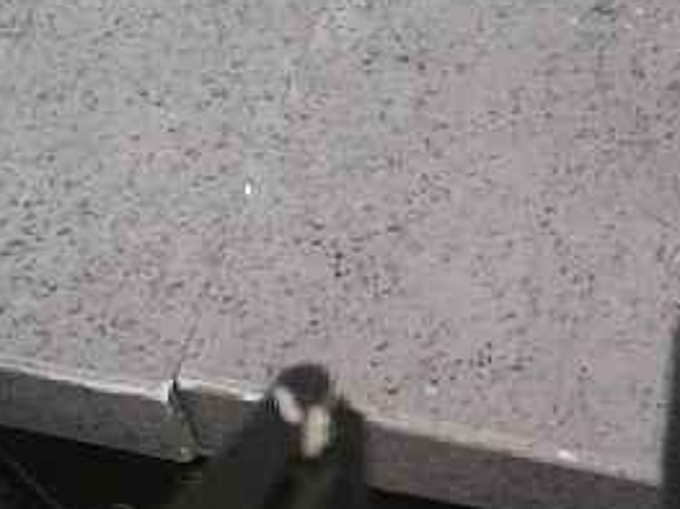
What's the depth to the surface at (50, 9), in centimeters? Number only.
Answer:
38.9
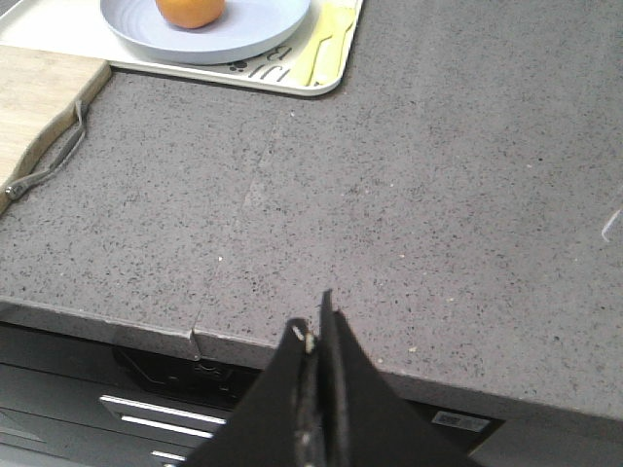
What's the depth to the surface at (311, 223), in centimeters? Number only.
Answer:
36.6
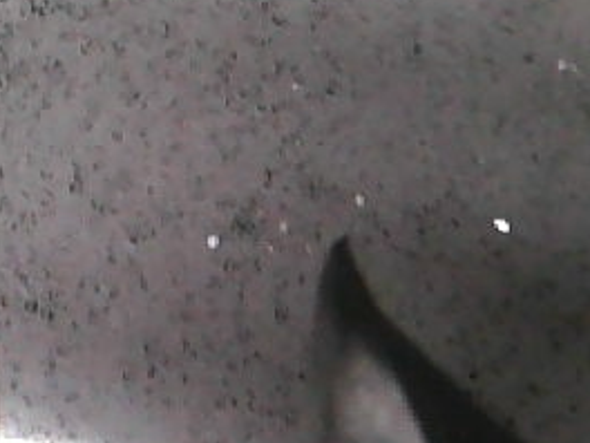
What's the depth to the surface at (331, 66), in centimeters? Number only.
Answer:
31.5
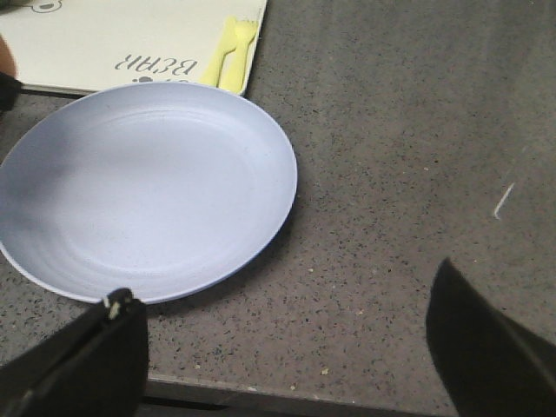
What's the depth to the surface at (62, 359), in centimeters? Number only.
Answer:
8.0
